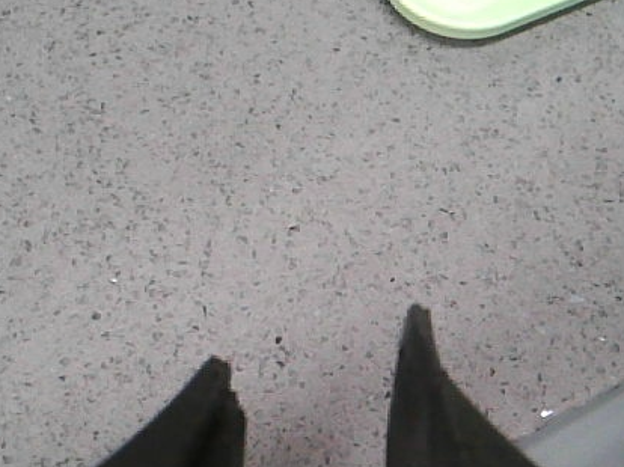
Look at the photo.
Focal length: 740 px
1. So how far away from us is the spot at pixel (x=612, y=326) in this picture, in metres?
0.248 metres.
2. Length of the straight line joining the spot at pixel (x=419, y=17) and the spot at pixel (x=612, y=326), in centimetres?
14.1 centimetres.
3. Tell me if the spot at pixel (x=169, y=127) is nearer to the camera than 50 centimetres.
Yes.
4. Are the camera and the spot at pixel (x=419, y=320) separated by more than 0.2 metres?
No.
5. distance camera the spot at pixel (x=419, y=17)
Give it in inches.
11.8 inches.
